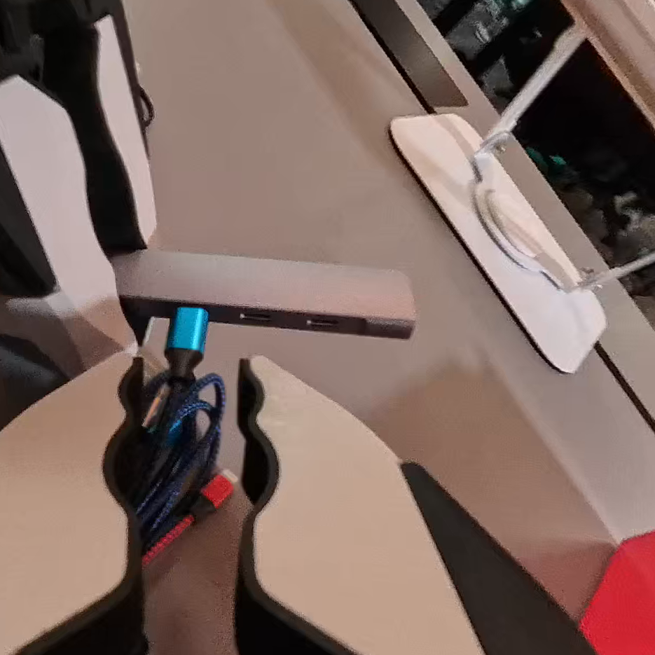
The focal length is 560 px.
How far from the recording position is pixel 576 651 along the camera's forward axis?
0.234ft

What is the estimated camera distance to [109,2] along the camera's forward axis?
14.9 cm

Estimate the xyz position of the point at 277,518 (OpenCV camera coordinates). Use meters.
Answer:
(-0.008, 0.029, 0.082)

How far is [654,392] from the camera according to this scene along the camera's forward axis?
1.859ft

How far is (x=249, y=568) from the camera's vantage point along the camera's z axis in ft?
0.237

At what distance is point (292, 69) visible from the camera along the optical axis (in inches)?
15.82

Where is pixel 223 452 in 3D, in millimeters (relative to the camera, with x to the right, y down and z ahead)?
(-39, 46, 199)

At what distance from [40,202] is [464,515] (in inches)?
3.84

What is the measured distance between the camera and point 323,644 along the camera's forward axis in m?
0.064

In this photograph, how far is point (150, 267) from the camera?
0.155 metres

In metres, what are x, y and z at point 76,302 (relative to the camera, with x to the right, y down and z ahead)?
(-0.058, -0.006, 0.120)

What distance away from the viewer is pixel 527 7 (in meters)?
1.901

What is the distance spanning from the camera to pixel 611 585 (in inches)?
12.71
